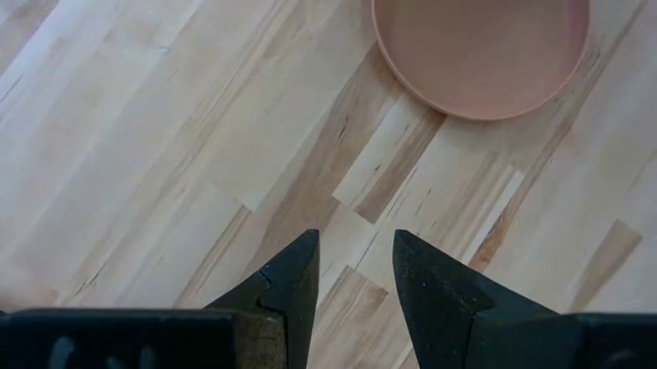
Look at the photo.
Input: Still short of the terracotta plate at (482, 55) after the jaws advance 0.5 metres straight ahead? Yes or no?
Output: No.
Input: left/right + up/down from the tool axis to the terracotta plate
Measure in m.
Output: Right by 0.124 metres and up by 0.065 metres.
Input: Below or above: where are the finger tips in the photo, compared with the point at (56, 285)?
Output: Above.
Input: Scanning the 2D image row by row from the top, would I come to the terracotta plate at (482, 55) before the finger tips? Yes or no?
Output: Yes.
